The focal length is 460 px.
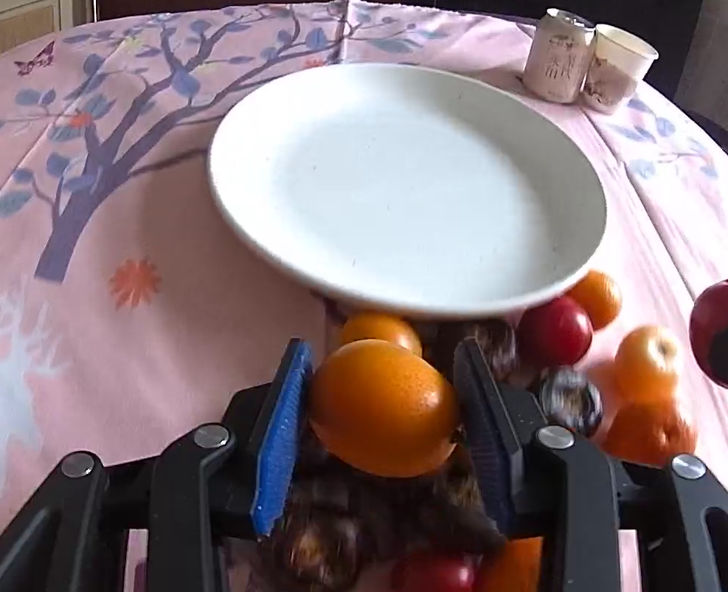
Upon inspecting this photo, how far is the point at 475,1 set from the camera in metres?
0.954

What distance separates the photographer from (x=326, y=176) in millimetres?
288

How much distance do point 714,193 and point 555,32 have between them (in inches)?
8.76

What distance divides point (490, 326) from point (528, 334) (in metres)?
0.019

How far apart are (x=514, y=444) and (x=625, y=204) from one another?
12.34 inches

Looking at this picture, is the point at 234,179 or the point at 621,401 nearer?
the point at 621,401

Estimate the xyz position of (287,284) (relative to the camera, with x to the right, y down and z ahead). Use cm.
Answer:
(-4.1, -0.6, 24.0)

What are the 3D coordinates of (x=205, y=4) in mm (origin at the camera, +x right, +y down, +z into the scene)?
(-402, -698, 896)

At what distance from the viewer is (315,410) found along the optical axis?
0.357 feet

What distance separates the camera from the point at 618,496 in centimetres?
6.9

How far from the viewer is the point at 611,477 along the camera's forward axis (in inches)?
2.61

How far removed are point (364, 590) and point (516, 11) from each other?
1261mm

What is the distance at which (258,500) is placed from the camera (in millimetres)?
73

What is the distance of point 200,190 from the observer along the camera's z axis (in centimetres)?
27.4

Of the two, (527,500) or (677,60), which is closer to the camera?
(527,500)

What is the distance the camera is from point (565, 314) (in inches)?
8.02

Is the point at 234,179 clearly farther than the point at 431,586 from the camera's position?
Yes

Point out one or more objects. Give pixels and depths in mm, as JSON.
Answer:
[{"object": "cloth", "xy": [4, 271], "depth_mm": 217}]
